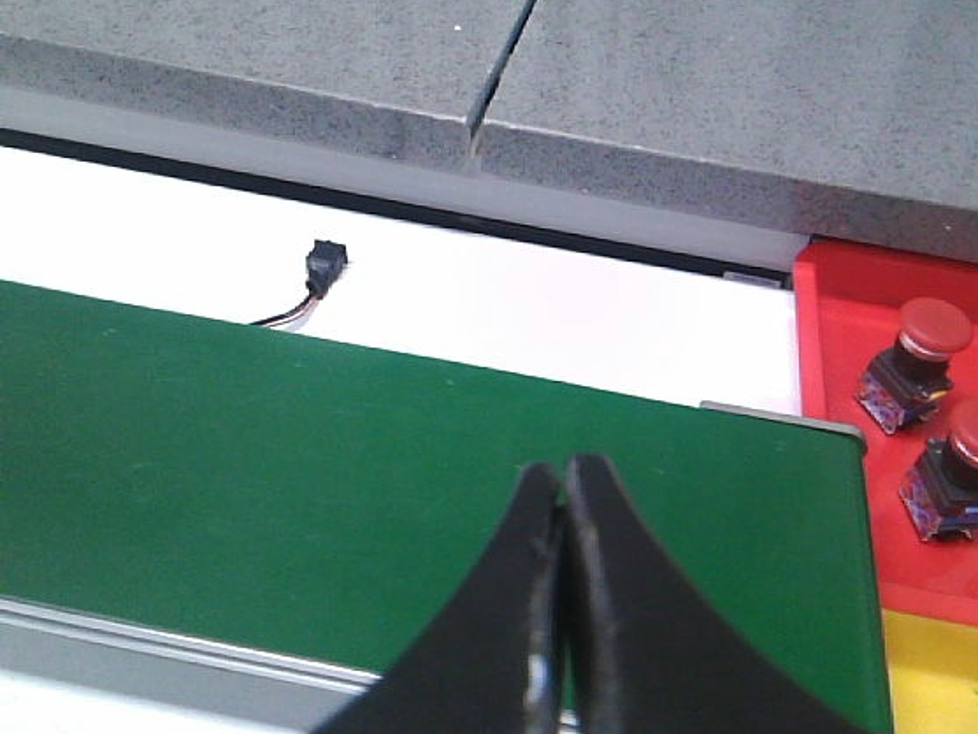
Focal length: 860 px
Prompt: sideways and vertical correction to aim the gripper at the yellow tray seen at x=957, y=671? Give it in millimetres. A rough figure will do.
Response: Roughly 177 mm right and 229 mm down.

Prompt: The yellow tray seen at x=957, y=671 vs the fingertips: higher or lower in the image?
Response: The yellow tray seen at x=957, y=671 is lower in the image.

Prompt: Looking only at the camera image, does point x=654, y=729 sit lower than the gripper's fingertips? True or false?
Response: True.

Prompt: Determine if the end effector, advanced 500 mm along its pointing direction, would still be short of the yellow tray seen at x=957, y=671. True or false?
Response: false

